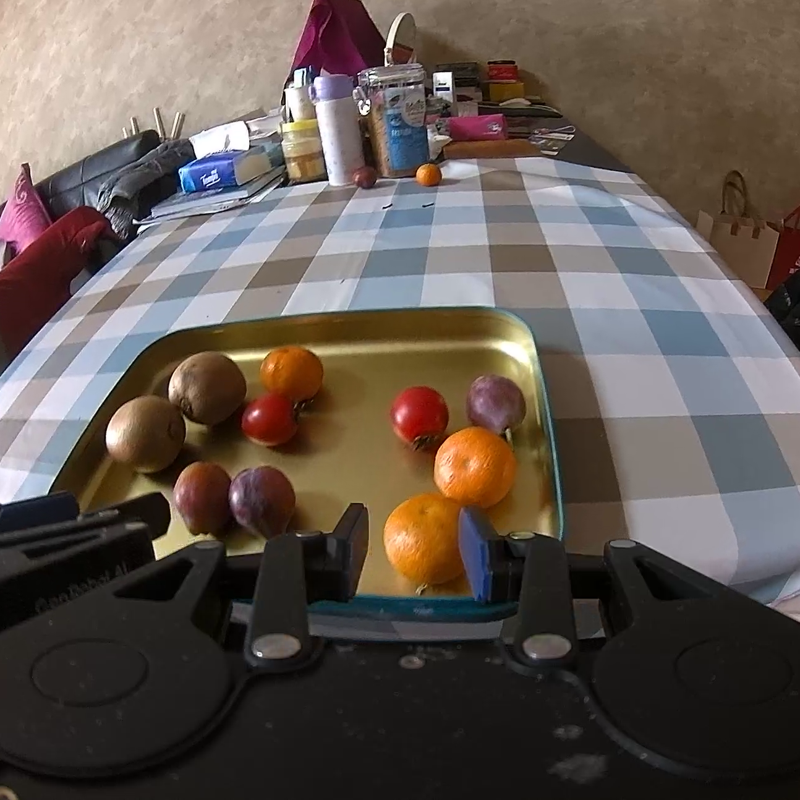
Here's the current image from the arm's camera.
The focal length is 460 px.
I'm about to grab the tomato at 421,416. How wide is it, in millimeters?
32 mm.
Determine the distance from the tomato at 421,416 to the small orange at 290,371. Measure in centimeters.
9.3 cm.
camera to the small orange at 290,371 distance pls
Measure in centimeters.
28.8 cm.
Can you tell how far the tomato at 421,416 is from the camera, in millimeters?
256 mm.
